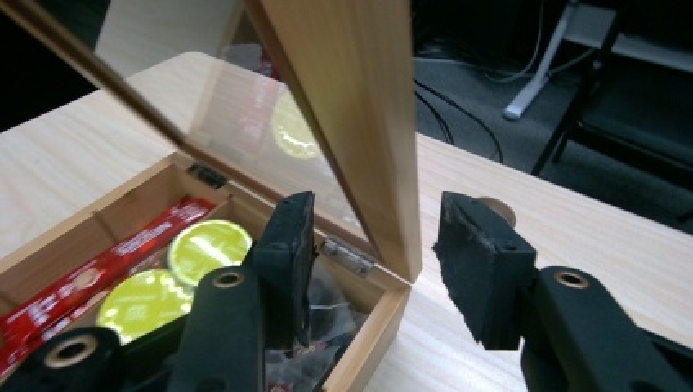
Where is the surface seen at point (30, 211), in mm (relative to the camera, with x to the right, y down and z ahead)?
(-316, 16, 353)

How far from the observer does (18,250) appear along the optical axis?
9.21 inches

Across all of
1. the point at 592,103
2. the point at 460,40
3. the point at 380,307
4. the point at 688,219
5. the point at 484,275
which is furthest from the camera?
the point at 460,40

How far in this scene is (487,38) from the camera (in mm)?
1659

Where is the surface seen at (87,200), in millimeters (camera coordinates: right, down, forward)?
(-268, 5, 365)

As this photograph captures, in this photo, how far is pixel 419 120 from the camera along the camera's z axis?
61.79 inches

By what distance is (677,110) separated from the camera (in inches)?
35.06

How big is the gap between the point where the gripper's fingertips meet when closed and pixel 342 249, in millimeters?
131

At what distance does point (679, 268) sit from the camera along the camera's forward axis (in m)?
0.324

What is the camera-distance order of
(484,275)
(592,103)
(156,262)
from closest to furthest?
1. (484,275)
2. (156,262)
3. (592,103)

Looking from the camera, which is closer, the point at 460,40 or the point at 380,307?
the point at 380,307

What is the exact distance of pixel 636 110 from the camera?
889mm

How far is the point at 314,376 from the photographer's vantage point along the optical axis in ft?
0.631

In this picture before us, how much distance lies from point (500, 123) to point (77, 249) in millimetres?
1622

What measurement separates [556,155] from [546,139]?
0.535 feet

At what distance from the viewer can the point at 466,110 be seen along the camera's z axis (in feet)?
5.339

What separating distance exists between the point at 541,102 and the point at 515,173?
154.6 cm

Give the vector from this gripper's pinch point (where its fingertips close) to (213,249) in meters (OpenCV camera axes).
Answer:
(-0.098, 0.029, 0.126)

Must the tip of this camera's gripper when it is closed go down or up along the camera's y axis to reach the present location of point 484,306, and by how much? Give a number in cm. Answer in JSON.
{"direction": "down", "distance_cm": 1.7}

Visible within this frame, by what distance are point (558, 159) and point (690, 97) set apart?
1.546ft

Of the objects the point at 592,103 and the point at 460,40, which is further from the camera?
the point at 460,40

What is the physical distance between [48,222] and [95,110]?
7.90 inches

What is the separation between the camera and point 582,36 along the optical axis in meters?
1.555

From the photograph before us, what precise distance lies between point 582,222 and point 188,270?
0.367 m

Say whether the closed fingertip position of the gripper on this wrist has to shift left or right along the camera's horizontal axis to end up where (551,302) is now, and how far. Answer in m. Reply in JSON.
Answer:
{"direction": "right", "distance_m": 0.026}

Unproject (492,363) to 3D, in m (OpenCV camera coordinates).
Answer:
(0.109, 0.125, 0.263)

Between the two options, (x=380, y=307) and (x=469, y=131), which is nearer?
(x=380, y=307)
